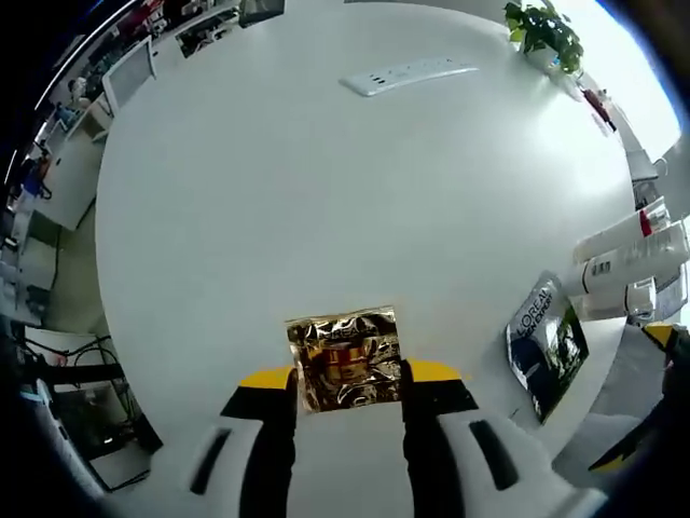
the surface at column 454, row 312 camera distance (centimeters) = 17.0
the surface at column 492, row 294 depth (from camera) (centimeters) = 17.4
shallower of the surface at column 523, row 182 and the surface at column 397, row 297 = surface at column 397, row 297
range to the surface at column 270, row 340 (centimeters) = 16.4
the surface at column 438, row 268 range from camera (centimeters) = 17.9
depth of the surface at column 487, row 240 (centimeters) = 18.6
the surface at column 270, row 340 distance from the surface at column 487, row 240 (centimeters) = 21.1
